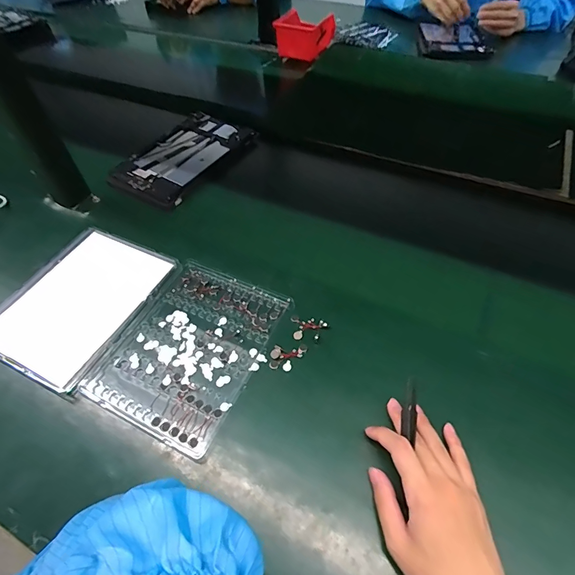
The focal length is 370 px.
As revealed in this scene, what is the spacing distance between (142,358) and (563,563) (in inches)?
17.45

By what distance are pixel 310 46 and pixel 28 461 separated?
100.8 centimetres

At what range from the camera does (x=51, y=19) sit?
3.970 ft

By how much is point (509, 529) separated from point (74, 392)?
0.449 metres

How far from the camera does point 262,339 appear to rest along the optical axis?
17.61 inches

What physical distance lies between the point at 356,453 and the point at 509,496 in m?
0.136

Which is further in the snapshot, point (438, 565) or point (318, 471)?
point (318, 471)

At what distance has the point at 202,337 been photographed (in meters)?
0.453

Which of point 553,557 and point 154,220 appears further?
point 154,220

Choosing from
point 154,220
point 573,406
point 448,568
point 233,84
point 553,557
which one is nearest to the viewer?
point 448,568

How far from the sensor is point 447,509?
292 millimetres

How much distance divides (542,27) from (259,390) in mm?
1226

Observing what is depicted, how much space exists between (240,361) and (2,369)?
29.5cm

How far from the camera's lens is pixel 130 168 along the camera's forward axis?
0.662m

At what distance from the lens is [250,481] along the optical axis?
0.358m

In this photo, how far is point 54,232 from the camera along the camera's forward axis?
1.936 feet

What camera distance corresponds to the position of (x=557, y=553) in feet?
1.012

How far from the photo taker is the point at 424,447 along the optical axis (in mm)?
340

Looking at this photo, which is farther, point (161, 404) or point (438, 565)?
point (161, 404)

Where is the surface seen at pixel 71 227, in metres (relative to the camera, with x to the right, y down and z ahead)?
(-0.340, -0.095, 0.584)

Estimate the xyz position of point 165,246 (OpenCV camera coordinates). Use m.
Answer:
(-0.203, -0.069, 0.618)

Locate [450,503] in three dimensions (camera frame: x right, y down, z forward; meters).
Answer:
(0.129, 0.172, 0.295)

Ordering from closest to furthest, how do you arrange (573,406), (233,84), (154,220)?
(573,406)
(154,220)
(233,84)
